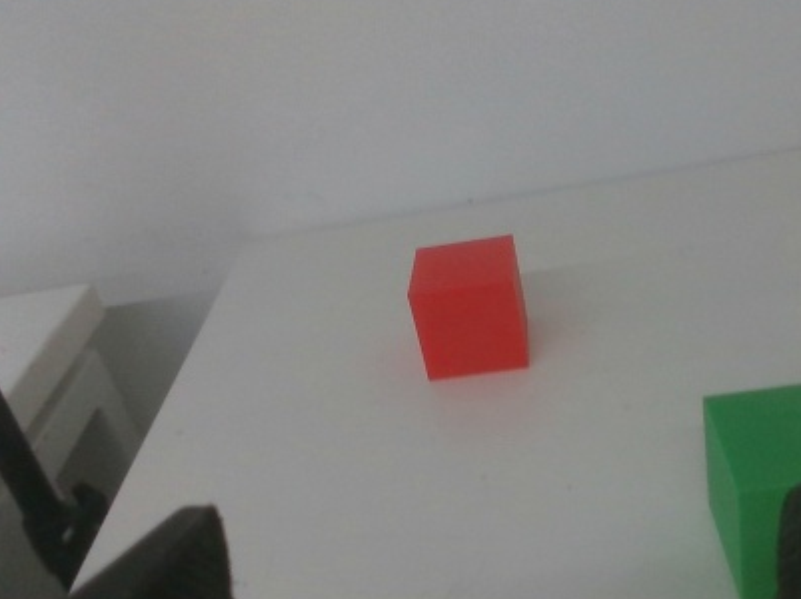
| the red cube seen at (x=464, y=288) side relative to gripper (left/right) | left |
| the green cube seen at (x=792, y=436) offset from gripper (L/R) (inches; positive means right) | 3.7 |
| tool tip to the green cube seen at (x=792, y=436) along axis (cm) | 15.5 |
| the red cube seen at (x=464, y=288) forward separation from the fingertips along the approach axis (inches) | 11.4 |
